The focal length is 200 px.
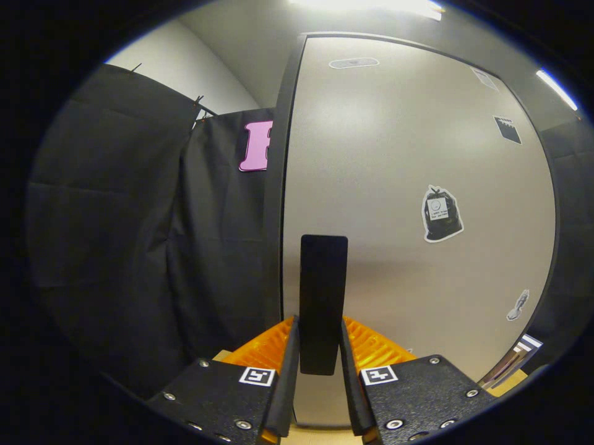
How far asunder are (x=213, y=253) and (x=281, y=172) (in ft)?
2.48

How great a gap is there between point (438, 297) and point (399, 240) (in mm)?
71

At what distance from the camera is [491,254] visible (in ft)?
0.39

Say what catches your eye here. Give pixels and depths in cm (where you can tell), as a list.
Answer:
- pale wall (180, 68)
- upright black handle (323, 297): 12.1 cm
- black bag (441, 214): 13.2 cm

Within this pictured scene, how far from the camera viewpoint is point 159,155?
2.492ft

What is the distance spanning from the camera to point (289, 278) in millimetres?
149

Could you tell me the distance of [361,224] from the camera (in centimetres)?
14.3

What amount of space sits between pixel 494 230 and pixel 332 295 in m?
0.17

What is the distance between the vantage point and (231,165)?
0.93 metres

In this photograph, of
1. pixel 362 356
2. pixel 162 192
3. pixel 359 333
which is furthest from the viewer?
pixel 162 192

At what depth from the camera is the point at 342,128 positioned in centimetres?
14.9

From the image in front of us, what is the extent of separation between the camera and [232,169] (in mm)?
919

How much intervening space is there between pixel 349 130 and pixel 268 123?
3.298 feet

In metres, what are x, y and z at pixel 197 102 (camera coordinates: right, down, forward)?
(-0.658, -0.864, 0.949)

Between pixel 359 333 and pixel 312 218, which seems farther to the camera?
pixel 312 218

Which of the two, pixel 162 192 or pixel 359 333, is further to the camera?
pixel 162 192

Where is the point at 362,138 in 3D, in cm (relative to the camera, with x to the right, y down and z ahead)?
(5.1, -8.0, 14.6)

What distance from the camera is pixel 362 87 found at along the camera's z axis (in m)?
0.15
